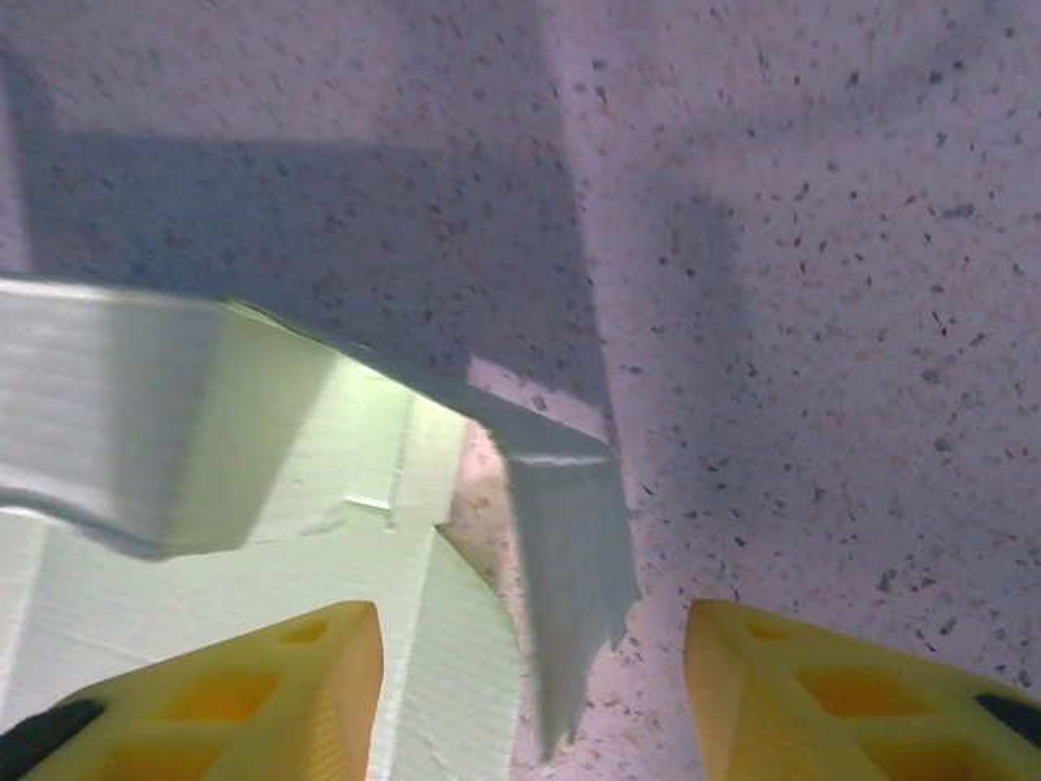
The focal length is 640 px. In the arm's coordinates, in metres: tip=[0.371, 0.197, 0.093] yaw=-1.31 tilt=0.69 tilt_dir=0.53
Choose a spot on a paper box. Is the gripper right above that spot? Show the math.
Paper box: pixel (179, 427)
Where the gripper would land: (596, 585)
Error right in the image ≈ -0.046 m
Error up in the image ≈ 0.029 m
Image right, in the arm's axes = (cos(yaw), sin(yaw)) = (cos(-1.31), sin(-1.31)) = (0.258, -0.966)
Image up, in the arm's axes = (-sin(yaw), cos(yaw)) = (0.966, 0.258)
Move = error right * image right + error up * image up = -0.046 * (0.258, -0.966) + 0.029 * (0.966, 0.258) = (0.016, 0.052) m
New position = tip + move = (0.371, 0.197) + (0.016, 0.052) = (0.387, 0.249) m
Distance to move = sqrt(0.016^2 + 0.052^2) = 0.054 m
Lined up (within 0.02 m)? 0.054 >= 0.02, so no
